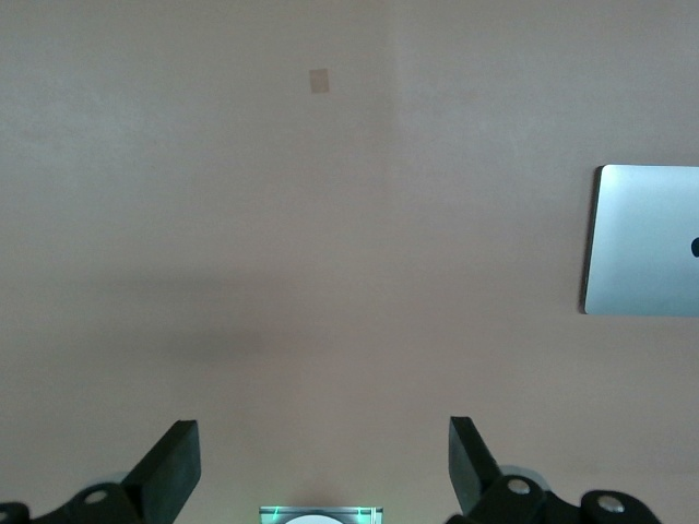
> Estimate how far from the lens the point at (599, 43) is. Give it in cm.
Depth: 54.3 centimetres.
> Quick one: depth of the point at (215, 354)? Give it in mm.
The camera is 622 millimetres from the point at (215, 354).
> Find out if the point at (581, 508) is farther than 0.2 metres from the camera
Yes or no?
no
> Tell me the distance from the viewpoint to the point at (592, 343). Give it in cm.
Approximately 61.9 centimetres.
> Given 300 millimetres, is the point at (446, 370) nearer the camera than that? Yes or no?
no
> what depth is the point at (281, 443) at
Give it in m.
It's roughly 0.649 metres from the lens.
